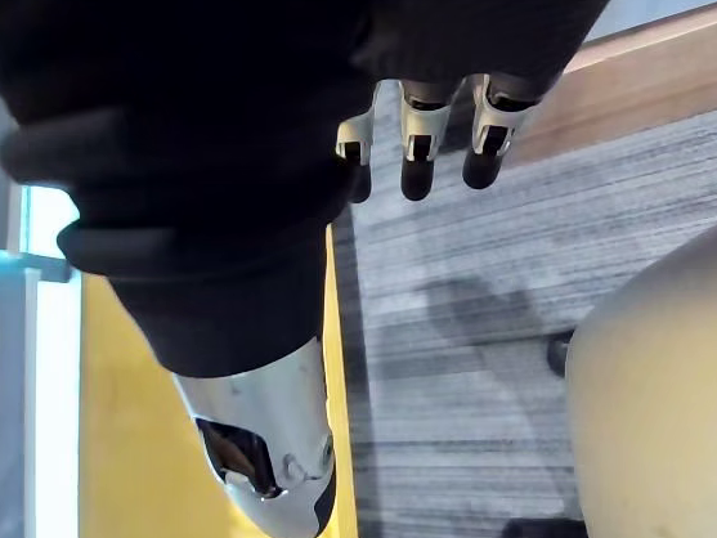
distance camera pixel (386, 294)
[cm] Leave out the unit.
66.8
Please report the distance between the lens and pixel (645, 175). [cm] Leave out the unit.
54.8
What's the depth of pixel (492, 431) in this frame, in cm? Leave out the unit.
56.4
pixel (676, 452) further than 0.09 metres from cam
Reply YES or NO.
YES
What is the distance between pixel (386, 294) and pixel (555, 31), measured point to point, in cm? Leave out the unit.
60.1
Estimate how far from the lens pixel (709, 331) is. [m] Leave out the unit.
0.120
